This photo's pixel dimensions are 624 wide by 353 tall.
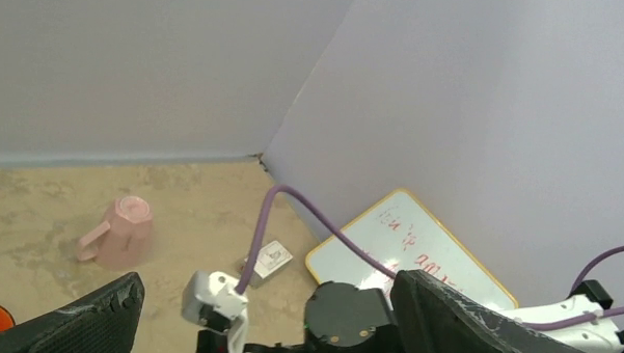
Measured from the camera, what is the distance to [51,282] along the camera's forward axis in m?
0.643

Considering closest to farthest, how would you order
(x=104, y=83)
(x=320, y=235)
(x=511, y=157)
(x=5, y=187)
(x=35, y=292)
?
1. (x=35, y=292)
2. (x=5, y=187)
3. (x=104, y=83)
4. (x=511, y=157)
5. (x=320, y=235)

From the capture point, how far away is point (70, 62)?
2.409ft

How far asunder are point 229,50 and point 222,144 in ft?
0.897

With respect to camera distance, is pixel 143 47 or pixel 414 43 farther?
pixel 414 43

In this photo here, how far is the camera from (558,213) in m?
0.812

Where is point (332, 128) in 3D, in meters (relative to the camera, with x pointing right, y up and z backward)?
(0.050, 0.118, -1.118)

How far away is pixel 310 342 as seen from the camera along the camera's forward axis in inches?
12.99

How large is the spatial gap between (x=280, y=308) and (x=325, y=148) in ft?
1.460

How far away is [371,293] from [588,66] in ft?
2.198

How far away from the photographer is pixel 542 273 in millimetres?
826

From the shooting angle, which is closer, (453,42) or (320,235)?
(453,42)

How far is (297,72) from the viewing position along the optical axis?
3.637 ft

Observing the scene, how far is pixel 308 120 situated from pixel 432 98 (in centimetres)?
33.8

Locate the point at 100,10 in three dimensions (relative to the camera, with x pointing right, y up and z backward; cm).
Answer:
(-33.4, 25.9, -70.6)

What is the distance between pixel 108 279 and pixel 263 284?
0.291m

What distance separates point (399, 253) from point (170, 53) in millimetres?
598

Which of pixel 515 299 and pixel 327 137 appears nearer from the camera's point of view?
pixel 515 299

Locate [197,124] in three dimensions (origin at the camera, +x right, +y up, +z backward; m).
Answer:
(-0.260, 0.118, -1.018)

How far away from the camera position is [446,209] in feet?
3.074

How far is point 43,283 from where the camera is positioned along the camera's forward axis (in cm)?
63.5

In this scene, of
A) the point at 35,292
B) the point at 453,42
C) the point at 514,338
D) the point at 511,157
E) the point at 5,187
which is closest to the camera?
the point at 514,338

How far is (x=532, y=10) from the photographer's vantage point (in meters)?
0.828
